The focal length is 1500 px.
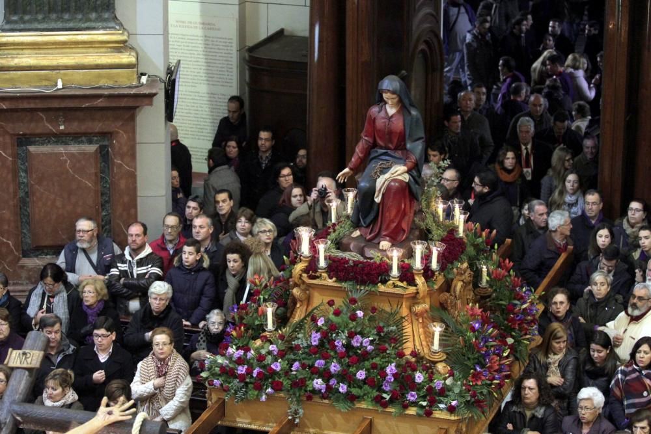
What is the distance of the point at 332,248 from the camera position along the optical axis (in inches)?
473

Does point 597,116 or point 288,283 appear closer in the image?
point 288,283

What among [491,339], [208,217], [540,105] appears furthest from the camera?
[540,105]

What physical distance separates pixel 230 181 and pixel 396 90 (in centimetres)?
435

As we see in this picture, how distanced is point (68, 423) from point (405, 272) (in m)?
5.20

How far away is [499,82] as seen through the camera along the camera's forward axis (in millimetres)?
19922

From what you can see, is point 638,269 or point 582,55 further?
point 582,55

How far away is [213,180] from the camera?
15.7 m

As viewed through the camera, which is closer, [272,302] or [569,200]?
[272,302]

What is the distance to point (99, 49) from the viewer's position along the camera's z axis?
46.7 ft

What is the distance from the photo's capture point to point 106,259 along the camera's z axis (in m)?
13.8

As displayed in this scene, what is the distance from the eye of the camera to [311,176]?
1627 cm

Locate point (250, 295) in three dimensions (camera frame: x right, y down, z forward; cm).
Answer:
(-65, 68, 1288)

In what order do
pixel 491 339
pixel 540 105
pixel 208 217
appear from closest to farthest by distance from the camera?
pixel 491 339 → pixel 208 217 → pixel 540 105

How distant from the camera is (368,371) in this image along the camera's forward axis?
11.3m

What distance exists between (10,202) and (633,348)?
610cm

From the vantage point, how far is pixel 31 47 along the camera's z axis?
46.5ft

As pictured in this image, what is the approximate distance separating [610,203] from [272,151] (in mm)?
3859

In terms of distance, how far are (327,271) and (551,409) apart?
2033 mm

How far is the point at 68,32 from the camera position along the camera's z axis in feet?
46.5

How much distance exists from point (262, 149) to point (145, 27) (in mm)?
2603

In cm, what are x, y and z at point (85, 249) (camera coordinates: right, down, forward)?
(-223, 30, 1395)

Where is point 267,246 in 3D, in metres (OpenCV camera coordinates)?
(-0.53, 0.27, 13.57)
